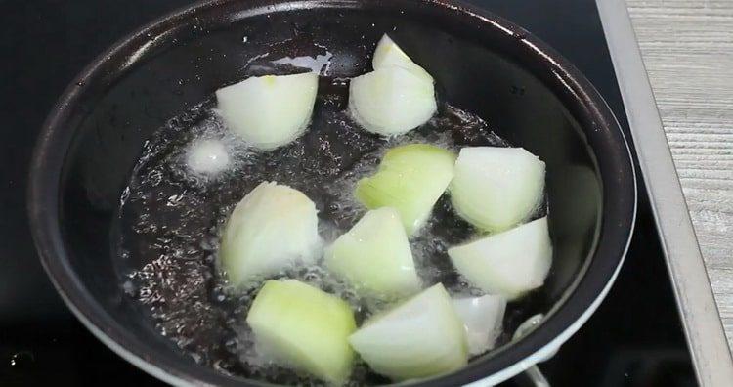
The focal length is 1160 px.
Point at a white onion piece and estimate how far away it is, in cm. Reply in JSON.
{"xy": [414, 338], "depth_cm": 49.5}
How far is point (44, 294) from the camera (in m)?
0.56
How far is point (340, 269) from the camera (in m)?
0.54
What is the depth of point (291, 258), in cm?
54.2
